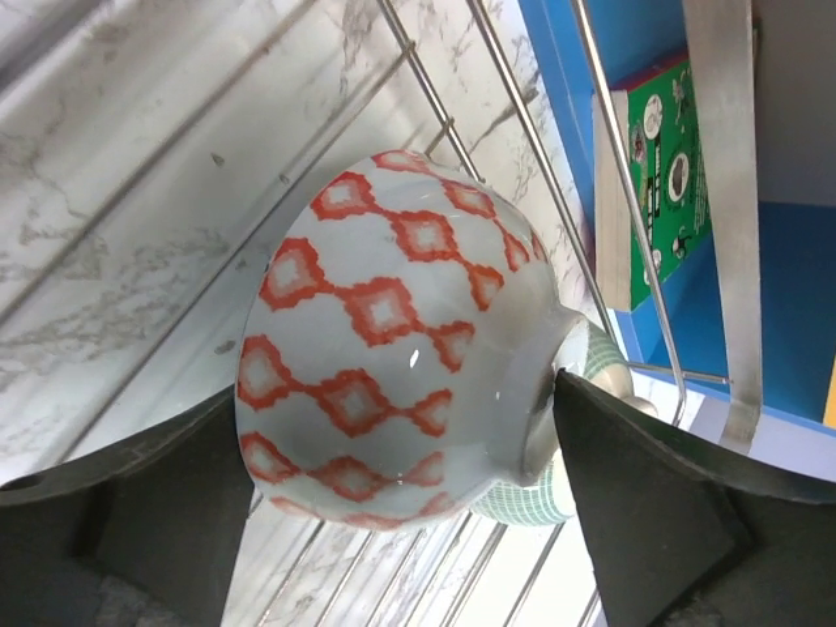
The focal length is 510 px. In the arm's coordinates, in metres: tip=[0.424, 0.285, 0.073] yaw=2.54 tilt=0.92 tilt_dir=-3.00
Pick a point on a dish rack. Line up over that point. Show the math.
Dish rack: at (28, 48)
Going straight down, the gripper lands at: (409, 385)
Gap right in the picture ≈ -0.067 m
Gap up in the picture ≈ 0.089 m
Picture right, in the arm's axes = (cos(yaw), sin(yaw)) = (cos(2.54), sin(2.54)) = (-0.824, 0.566)
Picture up, in the arm's axes = (-sin(yaw), cos(yaw)) = (-0.566, -0.824)
Move = gap right × picture right + gap up × picture up = -0.067 × (-0.824, 0.566) + 0.089 × (-0.566, -0.824) = (0.005, -0.111) m
Target = tip + move = (0.424, 0.285) + (0.005, -0.111) = (0.429, 0.174) m
Distance to move = √(0.005² + (-0.111)²) = 0.111 m
Lined up before the move (within 0.02 m)? 0.111 ≥ 0.02, so no
